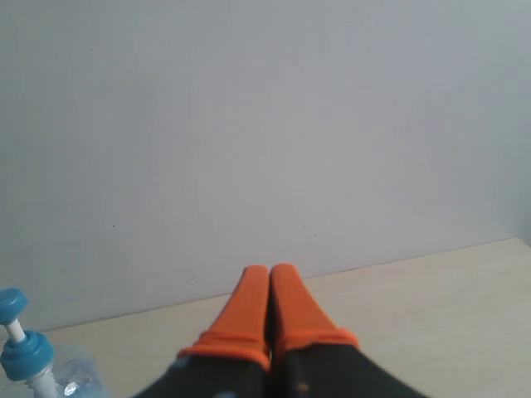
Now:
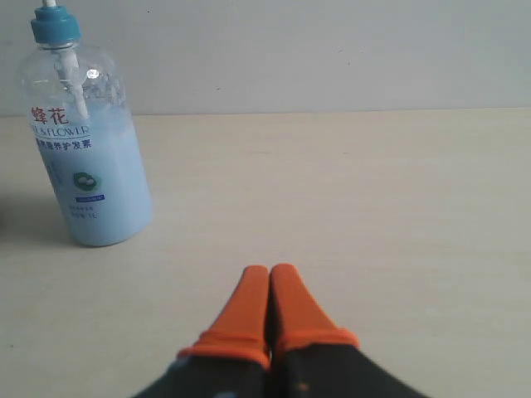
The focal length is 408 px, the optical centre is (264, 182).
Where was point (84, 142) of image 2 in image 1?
out of view
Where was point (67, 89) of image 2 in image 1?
out of view
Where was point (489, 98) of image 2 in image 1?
[452, 241]
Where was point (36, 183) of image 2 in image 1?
out of view
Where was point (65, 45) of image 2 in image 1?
[38, 374]
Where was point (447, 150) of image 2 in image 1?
[430, 319]
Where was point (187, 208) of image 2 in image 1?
out of view
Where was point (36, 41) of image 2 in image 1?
[8, 376]
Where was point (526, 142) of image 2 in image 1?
[500, 294]
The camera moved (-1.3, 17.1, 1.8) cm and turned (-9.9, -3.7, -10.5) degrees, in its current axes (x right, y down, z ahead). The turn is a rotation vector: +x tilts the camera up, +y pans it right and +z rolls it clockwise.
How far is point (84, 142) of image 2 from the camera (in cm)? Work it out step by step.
Match in image 1: out of view, so can't triangulate
Depth ≈ 35.2 cm
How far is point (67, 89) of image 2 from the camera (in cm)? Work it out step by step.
Match in image 1: out of view, so can't triangulate
Depth ≈ 33.3 cm
